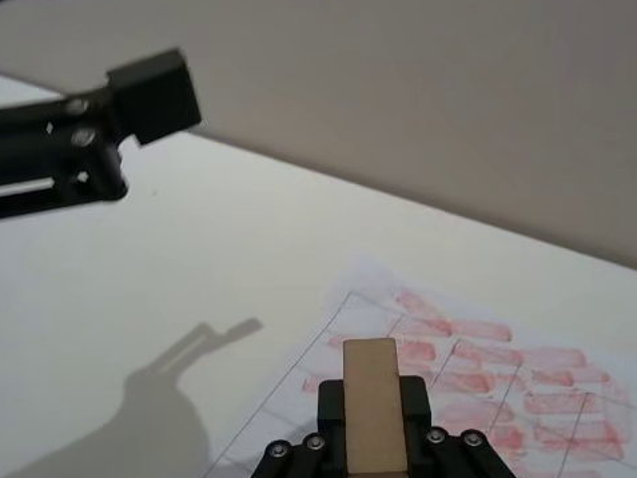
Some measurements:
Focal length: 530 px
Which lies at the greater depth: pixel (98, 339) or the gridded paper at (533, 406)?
Pixel (98, 339), by depth.
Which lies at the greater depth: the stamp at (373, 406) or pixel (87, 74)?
Pixel (87, 74), by depth.
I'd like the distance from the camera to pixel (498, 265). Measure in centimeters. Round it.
About 36 cm.
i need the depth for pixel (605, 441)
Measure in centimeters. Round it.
26 cm, roughly.
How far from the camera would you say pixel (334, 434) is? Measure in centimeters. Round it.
Looks like 15 cm.
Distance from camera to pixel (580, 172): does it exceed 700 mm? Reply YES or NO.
NO.
